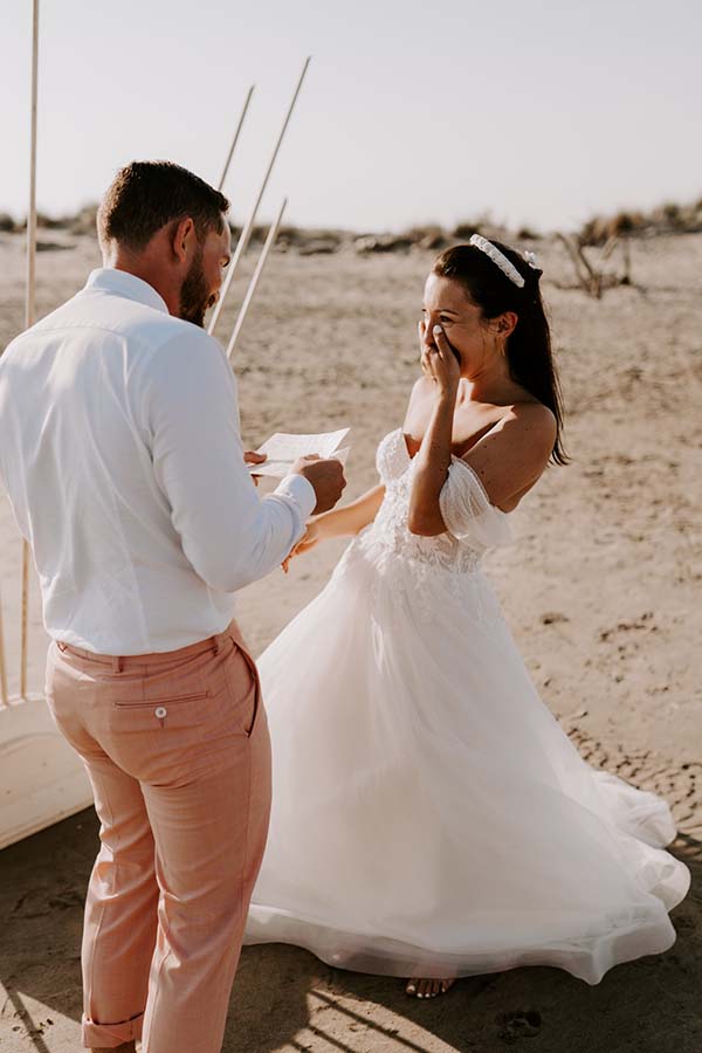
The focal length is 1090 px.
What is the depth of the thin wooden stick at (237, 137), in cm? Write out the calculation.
Edge pixels: (252, 84), (219, 190)
Actual span: about 33.1 cm
Span in the image = sqrt((252 - 219)^2 + (190 - 84)^2) = 111 px
Distance = focal length * actual span / span in the image = 1090 * 33.1 / 111 = 325.0 cm
